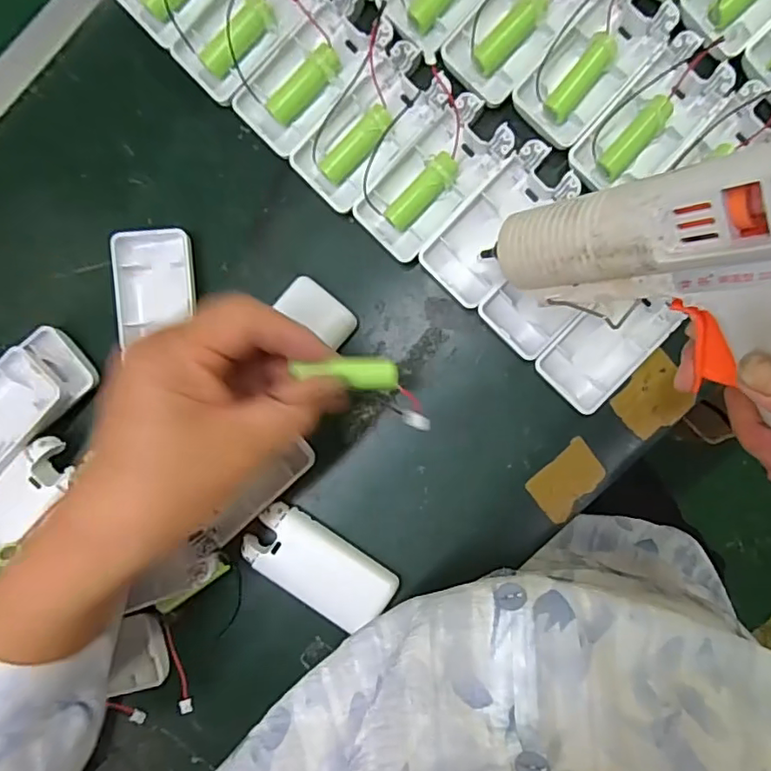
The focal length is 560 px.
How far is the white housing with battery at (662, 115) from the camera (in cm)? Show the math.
Edges: (720, 64), (598, 189)
Actual size ≈ 9.8 cm
Size in the image = sqrt((720 - 598)^2 + (189 - 64)^2) = 175 px
Depth = focal length * actual size / size in the image = 560 * 9.8 / 175 = 31.4 cm
